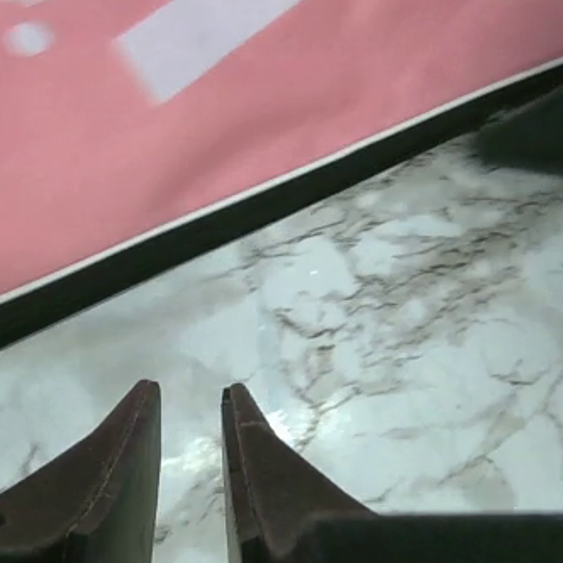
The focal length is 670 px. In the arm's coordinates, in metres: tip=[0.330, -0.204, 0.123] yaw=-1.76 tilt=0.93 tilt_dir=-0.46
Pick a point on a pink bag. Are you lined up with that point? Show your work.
Pink bag: at (12, 117)
Going straight down, the gripper lands at: (105, 364)
Error right in the image ≈ -0.036 m
Error up in the image ≈ 0.082 m
Image right, in the arm's axes = (cos(yaw), sin(yaw)) = (cos(-1.76), sin(-1.76)) = (-0.188, -0.982)
Image up, in the arm's axes = (-sin(yaw), cos(yaw)) = (0.982, -0.188)
Move = error right × image right + error up × image up = -0.036 × (-0.188, -0.982) + 0.082 × (0.982, -0.188) = (0.087, 0.020) m
New position = tip + move = (0.330, -0.204) + (0.087, 0.020) = (0.417, -0.184) m
Distance to move = √(0.087² + 0.020²) = 0.089 m
Lined up (within 0.02 m)? 0.089 ≥ 0.02, so no
